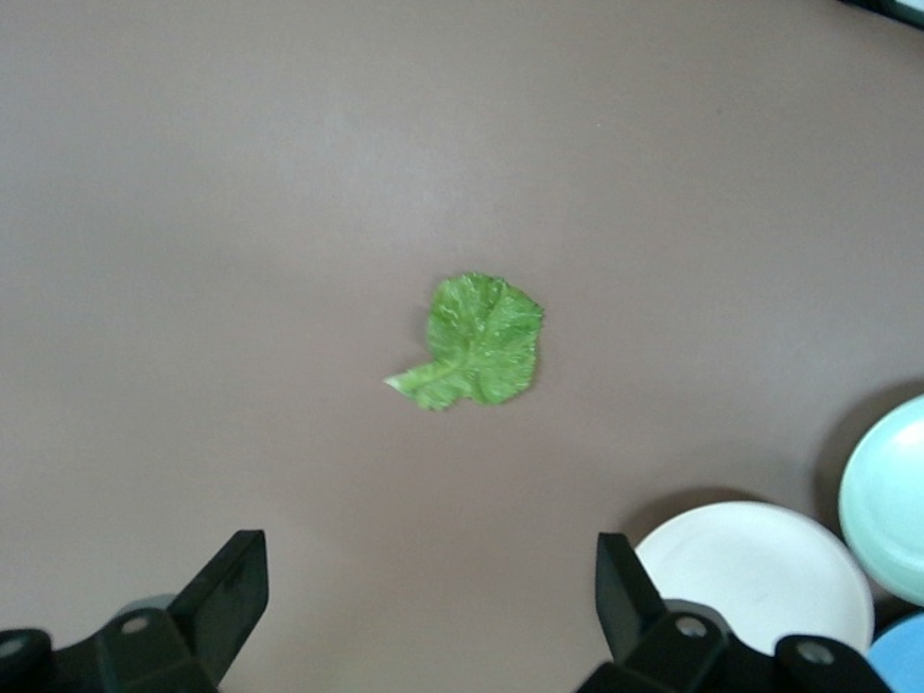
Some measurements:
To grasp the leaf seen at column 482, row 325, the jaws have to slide right.
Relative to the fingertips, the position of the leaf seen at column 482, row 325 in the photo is higher.
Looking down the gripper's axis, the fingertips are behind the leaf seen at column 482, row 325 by 38.1 centimeters.
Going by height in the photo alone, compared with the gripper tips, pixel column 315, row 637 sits lower.
